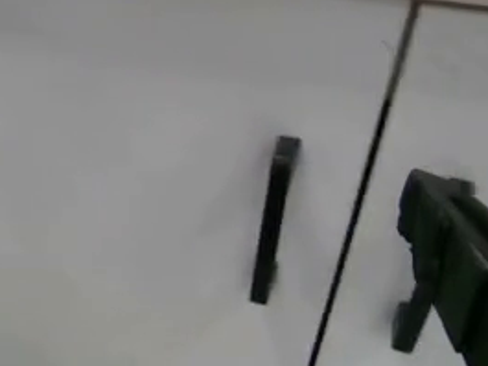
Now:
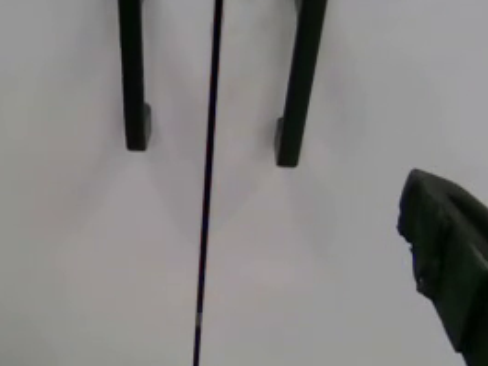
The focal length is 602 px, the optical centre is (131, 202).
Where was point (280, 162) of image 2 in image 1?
[396, 345]
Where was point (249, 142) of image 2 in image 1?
[368, 315]
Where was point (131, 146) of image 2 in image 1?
[254, 296]
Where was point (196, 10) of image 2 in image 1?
[339, 195]
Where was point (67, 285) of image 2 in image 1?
out of view
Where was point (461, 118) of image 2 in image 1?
out of view
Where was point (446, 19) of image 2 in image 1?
out of view
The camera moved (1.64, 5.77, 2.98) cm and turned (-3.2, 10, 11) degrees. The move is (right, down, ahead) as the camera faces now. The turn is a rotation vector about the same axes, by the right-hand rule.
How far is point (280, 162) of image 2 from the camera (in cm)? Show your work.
In image 1: (396, 345)
Lens distortion: small
Corrected for the turn = (396, 345) rotated by (3.2, -10, -11) degrees = (294, 263)
Parallax in y = 263 - 162 = 101 px
Pixels from centre = 263 - 202 = 61 px
Depth = (focal length * move down - pixels from centre * move ahead) / parallax = (602 * 5.77 - 61 * 2.98) / 101 = (3473.54 - 181.78) / 101 = 3291.76 / 101 = 32.6 cm
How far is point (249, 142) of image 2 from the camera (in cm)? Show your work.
In image 1: (368, 315)
Lens distortion: small
Corrected for the turn = (368, 315) rotated by (3.2, -10, -11) degrees = (265, 241)
Parallax in y = 241 - 142 = 99 px
Pixels from centre = 241 - 202 = 39 px
Depth = (focal length * move down - pixels from centre * move ahead) / parallax = (602 * 5.77 - 39 * 2.98) / 99 = (3473.54 - 116.22) / 99 = 3357.32 / 99 = 33.9 cm
